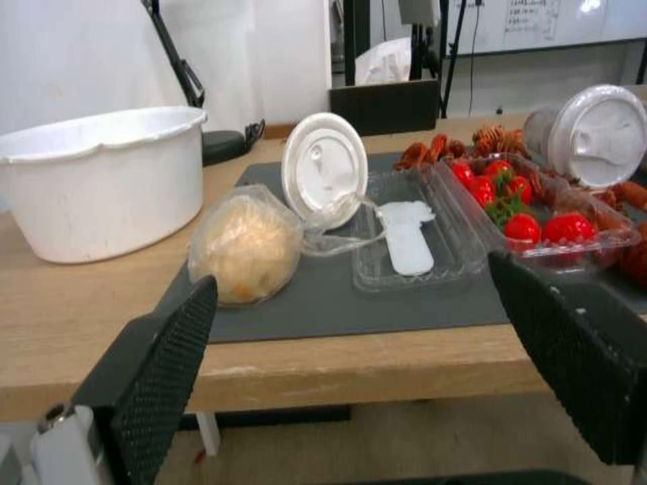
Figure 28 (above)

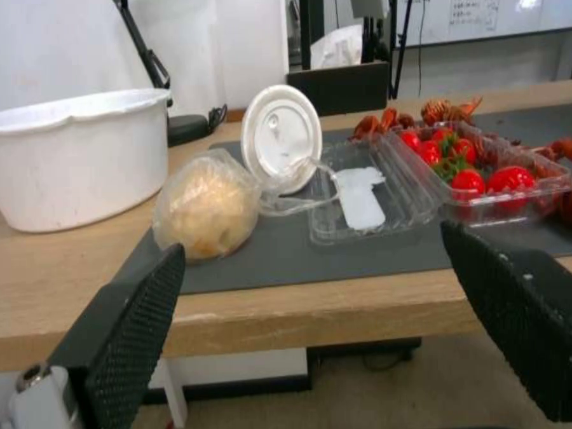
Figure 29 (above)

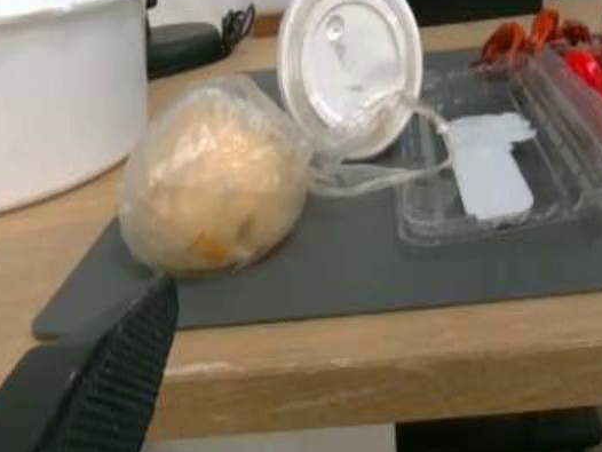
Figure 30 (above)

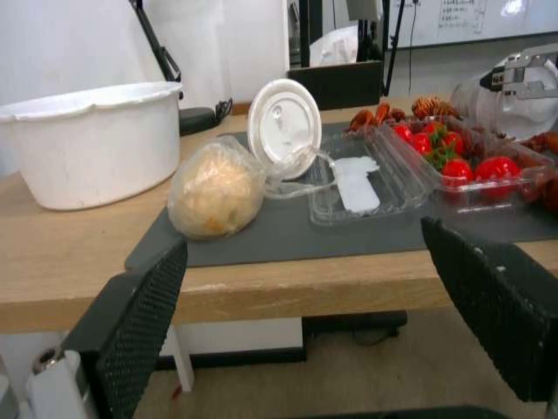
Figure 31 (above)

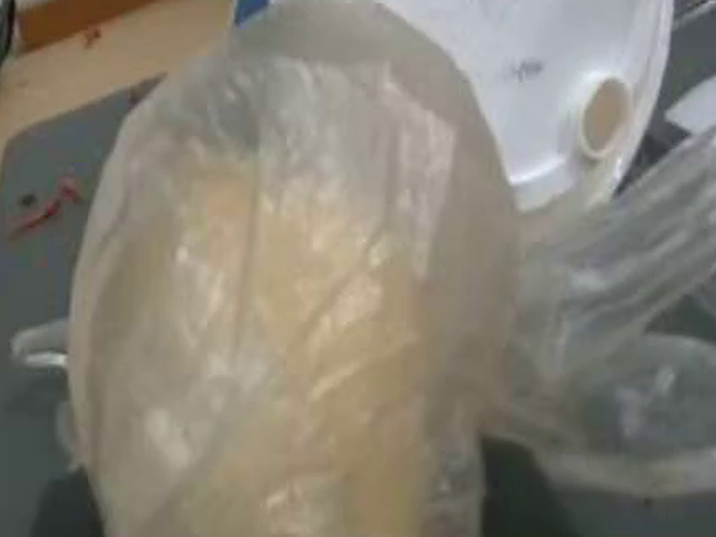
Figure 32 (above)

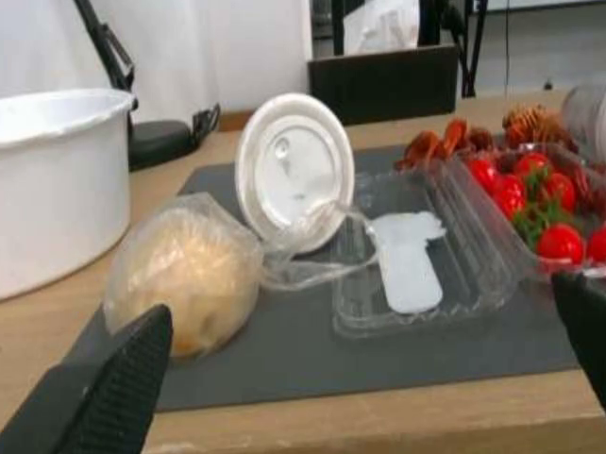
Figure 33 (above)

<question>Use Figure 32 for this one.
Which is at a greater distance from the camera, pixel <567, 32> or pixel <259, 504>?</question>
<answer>pixel <567, 32></answer>
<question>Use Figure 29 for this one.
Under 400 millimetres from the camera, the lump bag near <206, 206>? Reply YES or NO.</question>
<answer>YES</answer>
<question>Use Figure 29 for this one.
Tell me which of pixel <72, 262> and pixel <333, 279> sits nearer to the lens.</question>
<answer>pixel <333, 279></answer>
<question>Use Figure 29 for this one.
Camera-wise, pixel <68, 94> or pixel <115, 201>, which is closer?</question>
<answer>pixel <115, 201></answer>
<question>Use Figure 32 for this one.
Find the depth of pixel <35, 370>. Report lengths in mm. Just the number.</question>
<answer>205</answer>
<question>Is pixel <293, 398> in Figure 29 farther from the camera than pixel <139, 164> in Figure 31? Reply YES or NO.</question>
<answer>YES</answer>
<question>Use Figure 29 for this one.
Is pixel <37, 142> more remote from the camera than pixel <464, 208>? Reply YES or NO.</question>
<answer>YES</answer>
